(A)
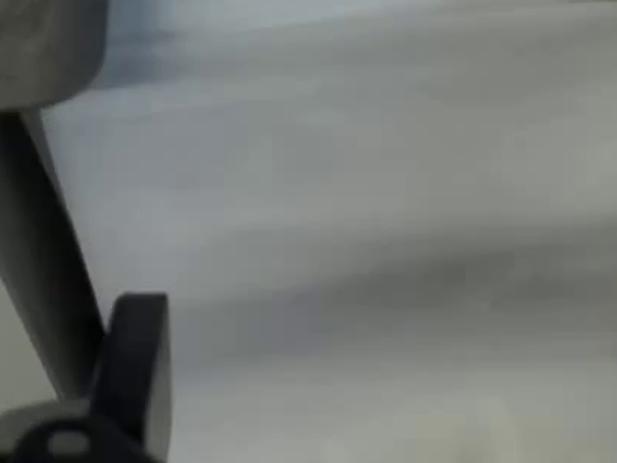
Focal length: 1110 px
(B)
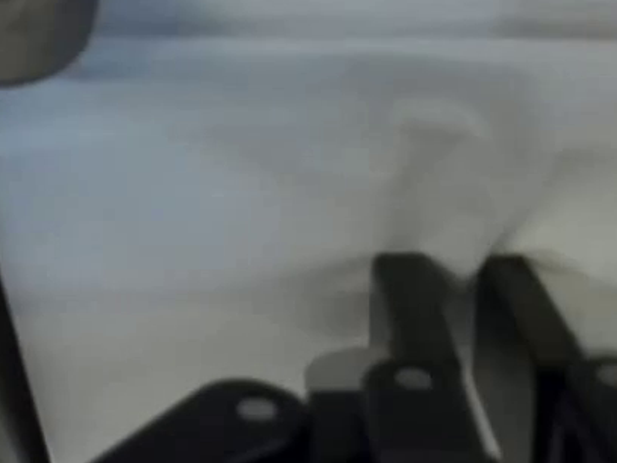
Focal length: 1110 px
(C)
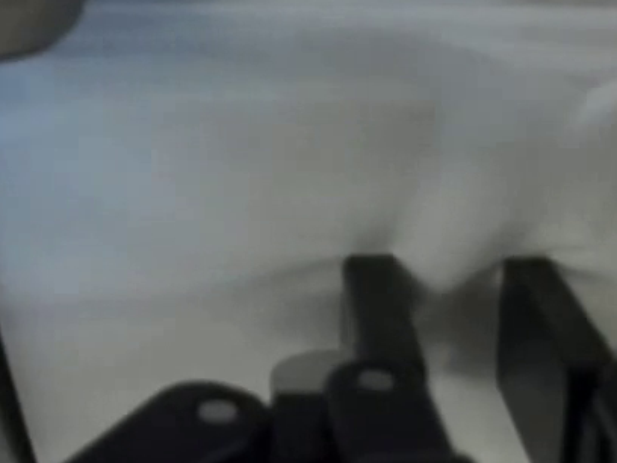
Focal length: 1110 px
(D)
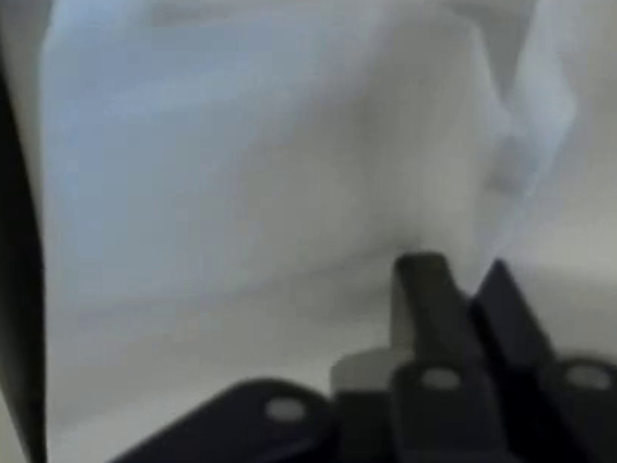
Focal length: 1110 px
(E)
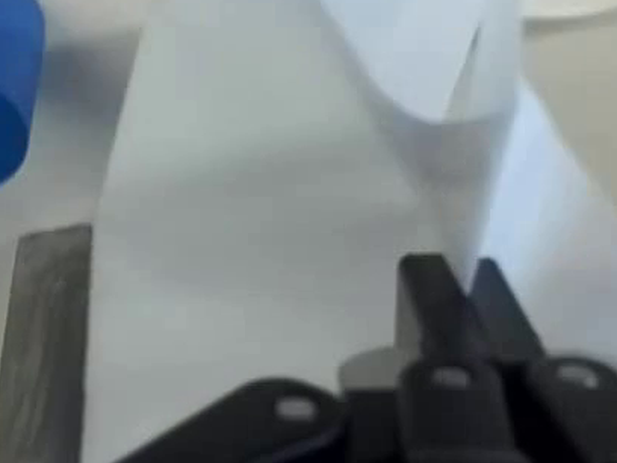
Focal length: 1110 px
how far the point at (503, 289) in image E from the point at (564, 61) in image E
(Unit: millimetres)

Close to 189 millimetres.

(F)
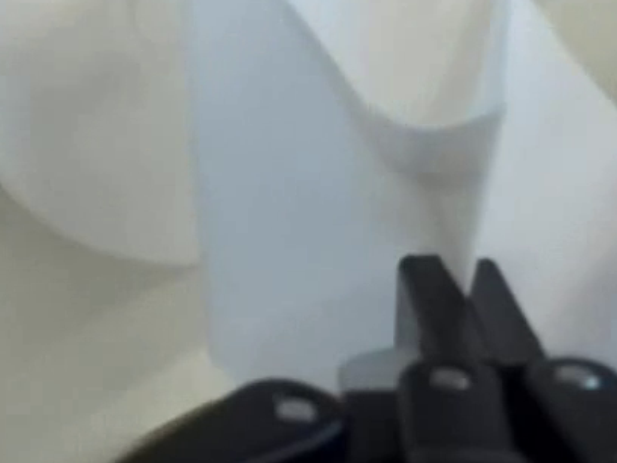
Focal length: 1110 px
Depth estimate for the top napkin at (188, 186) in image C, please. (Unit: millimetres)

Its depth is about 147 millimetres.

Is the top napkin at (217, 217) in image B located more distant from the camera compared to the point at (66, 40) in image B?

Yes.

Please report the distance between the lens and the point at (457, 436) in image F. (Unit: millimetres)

Around 117 millimetres.

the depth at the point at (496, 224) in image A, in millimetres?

It's roughly 192 millimetres from the lens.

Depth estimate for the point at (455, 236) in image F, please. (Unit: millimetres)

It's about 184 millimetres away.

